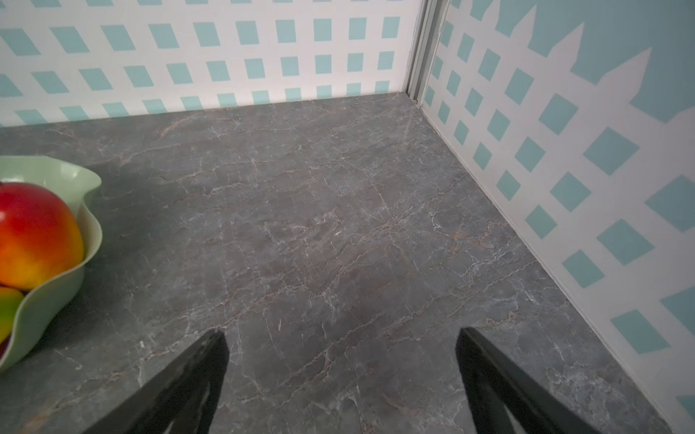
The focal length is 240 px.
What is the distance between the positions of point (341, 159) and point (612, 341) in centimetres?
33.1

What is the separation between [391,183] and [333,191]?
0.262 ft

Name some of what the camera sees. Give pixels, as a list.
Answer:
- mango (34,232)

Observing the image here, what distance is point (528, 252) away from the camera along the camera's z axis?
27.5 cm

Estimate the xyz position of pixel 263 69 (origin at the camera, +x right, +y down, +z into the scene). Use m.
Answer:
(-0.139, -0.232, 0.429)

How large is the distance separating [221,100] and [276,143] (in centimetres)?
16.8

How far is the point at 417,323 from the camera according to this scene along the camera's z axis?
0.217 metres

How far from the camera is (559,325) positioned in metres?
0.225

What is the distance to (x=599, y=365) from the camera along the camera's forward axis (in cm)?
20.5

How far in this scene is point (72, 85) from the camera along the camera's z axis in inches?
14.96

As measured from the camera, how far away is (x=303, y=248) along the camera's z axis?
25.9 cm

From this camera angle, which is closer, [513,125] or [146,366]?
[146,366]

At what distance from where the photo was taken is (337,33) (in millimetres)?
422

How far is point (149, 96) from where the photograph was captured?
1.358 ft

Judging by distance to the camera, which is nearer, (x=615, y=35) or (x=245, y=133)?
(x=615, y=35)

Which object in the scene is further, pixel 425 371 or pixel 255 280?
pixel 255 280

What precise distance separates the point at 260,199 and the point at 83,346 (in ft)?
0.615

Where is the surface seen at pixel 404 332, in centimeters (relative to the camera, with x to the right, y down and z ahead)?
(5.5, 9.9, 21.2)
